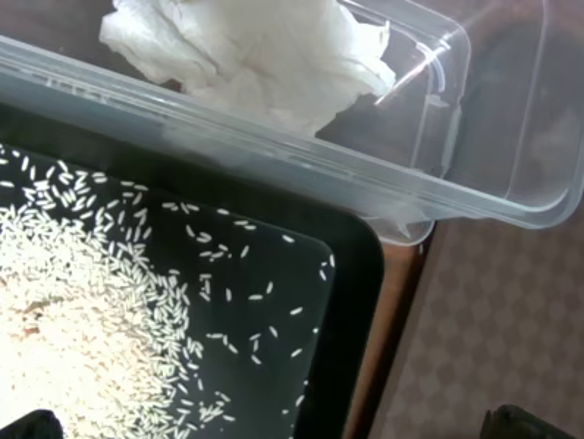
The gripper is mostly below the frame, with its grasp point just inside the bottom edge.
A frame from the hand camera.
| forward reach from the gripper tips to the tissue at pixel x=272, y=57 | 185 millimetres |
